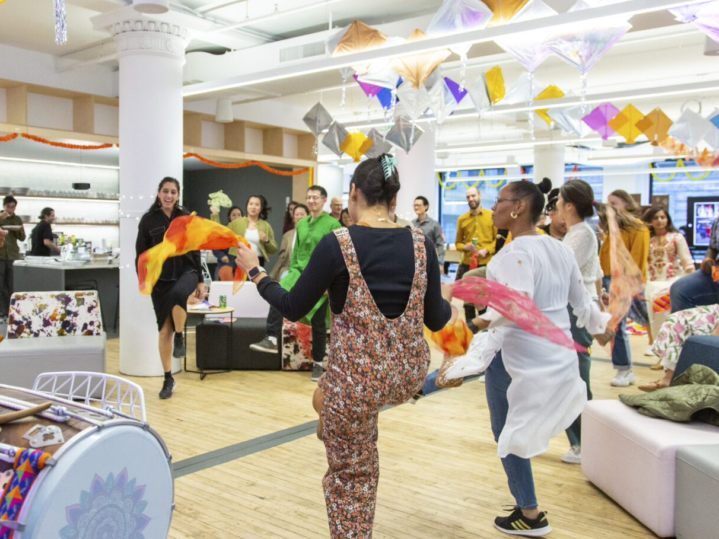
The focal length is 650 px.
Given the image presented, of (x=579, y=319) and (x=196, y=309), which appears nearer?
(x=579, y=319)

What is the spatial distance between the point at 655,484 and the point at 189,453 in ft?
8.16

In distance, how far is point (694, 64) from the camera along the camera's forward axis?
1010 cm

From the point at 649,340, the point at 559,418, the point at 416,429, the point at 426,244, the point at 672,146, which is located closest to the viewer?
the point at 426,244

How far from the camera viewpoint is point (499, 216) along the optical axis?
2.92m

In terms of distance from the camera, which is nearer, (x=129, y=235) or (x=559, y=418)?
(x=559, y=418)

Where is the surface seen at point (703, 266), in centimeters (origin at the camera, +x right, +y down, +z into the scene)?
(287, -3, 570)

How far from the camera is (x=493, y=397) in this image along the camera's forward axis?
3050 millimetres

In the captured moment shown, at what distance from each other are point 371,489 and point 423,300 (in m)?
0.65

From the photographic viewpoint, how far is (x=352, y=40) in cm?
566

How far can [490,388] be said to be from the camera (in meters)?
3.08

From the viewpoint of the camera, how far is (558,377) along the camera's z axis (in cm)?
284

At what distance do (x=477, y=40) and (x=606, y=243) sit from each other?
2156mm

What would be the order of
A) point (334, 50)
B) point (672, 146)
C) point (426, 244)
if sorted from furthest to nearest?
1. point (672, 146)
2. point (334, 50)
3. point (426, 244)

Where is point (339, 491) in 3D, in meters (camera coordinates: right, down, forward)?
(-0.07, 0.72, 2.14)

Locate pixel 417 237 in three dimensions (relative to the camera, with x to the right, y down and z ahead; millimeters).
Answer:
(184, -105, 2138)

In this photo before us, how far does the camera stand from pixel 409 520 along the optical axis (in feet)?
10.1

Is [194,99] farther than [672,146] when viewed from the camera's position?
No

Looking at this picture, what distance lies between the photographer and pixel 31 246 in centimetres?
911

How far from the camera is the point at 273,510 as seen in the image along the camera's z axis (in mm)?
3135

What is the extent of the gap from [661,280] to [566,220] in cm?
461

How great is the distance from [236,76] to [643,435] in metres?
5.06

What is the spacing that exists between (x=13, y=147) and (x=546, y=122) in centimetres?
940
